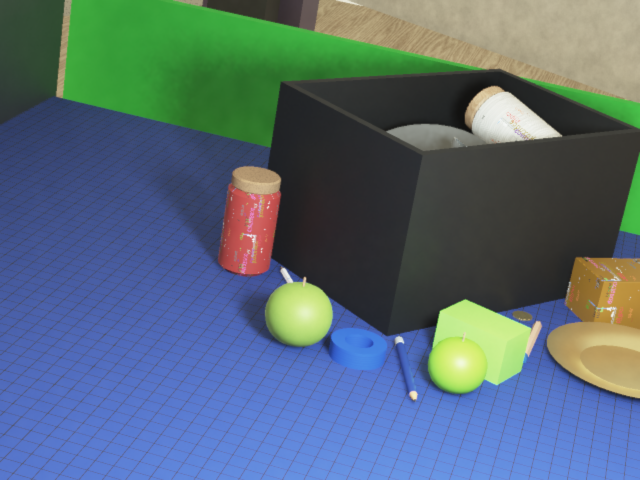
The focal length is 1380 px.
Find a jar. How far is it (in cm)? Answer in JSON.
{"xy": [249, 221], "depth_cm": 162.6}
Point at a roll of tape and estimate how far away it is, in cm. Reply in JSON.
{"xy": [357, 349], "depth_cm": 148.2}
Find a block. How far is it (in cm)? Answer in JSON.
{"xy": [488, 335], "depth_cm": 149.2}
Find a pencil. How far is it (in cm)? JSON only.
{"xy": [532, 339], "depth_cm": 160.0}
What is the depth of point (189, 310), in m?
1.549
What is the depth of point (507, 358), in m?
1.496
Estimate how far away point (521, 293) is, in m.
1.693
